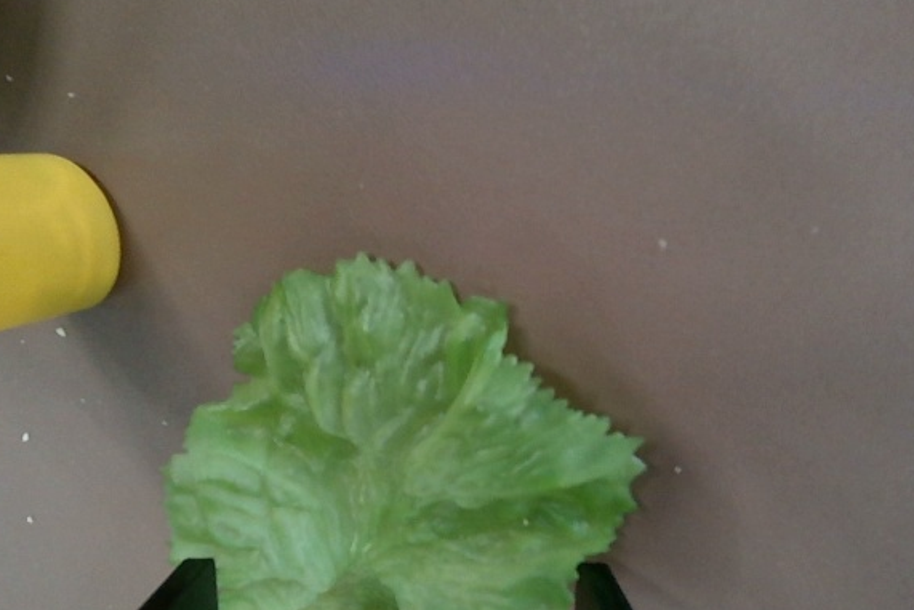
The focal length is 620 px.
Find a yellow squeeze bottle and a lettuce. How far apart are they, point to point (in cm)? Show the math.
Yellow squeeze bottle: at (20, 226), depth ≈ 16.0 cm
Lettuce: at (397, 503), depth ≈ 15.6 cm
Offset across the image ≈ 12.2 cm
Depth offset = 16.0 - 15.6 = 0.4 cm
Straight-line distance = √(offset across the image² + depth offset²) = √(12.2² + 0.4²) = 12.2 cm
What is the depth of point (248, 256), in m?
0.168
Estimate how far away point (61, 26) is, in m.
0.173
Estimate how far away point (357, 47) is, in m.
0.137
